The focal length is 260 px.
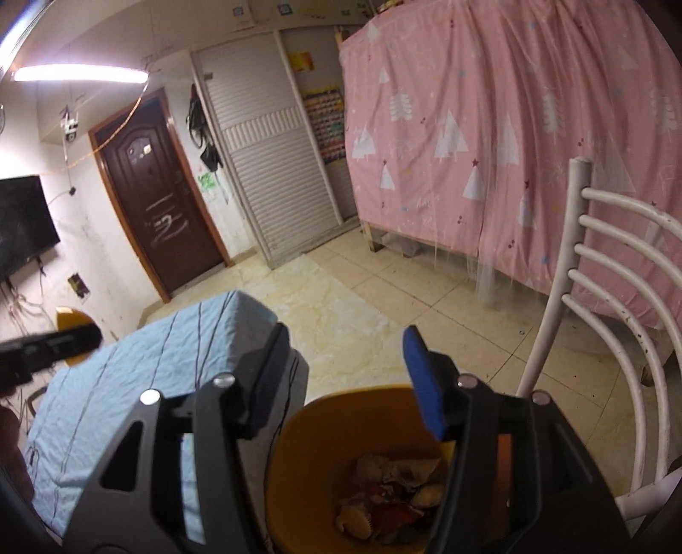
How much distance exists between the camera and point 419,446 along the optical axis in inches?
12.67

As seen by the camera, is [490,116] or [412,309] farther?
[412,309]

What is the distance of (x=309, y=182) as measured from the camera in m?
2.12

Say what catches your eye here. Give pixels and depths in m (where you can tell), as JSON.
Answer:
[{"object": "disc", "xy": [70, 318]}, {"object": "white metal chair", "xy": [605, 298]}, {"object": "yellow bin", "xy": [294, 439], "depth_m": 0.262}]

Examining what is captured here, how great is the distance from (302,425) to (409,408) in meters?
0.13

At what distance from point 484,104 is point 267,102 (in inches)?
64.51

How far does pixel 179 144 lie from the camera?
1925 millimetres

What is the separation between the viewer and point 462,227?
1.10 metres

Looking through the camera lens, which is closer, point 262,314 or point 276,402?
point 276,402

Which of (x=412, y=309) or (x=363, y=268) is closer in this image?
(x=412, y=309)

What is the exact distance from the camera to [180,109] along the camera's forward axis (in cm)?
179.4

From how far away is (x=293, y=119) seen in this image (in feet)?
6.13

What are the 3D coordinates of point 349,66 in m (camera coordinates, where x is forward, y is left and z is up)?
(1.321, -0.029, 1.297)

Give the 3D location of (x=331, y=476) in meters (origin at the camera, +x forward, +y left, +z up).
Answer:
(0.309, 0.021, -0.318)

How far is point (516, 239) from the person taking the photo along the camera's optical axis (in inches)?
33.69

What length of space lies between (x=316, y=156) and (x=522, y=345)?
78.65 inches

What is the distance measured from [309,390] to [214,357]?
93.2 cm

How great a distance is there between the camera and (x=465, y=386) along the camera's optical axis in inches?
2.91
